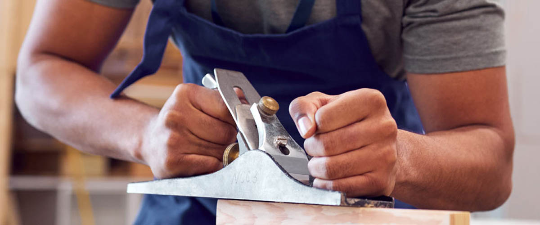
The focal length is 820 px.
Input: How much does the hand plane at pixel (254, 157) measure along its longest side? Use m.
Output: I'd say 0.235 m.
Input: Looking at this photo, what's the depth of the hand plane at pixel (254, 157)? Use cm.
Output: About 68.9 cm.
